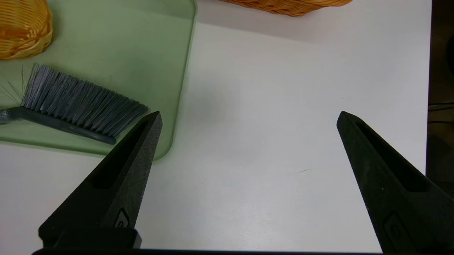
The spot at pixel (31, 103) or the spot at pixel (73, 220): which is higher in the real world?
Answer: the spot at pixel (73, 220)
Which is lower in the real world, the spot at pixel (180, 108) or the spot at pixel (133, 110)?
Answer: the spot at pixel (180, 108)
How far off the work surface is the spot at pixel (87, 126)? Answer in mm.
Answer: ~44 millimeters
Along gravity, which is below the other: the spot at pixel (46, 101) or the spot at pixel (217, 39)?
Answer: the spot at pixel (217, 39)
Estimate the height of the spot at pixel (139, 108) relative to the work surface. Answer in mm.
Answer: ~41 millimeters
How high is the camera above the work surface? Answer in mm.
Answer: ~340 millimeters
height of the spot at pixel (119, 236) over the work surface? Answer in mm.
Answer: ~279 millimeters
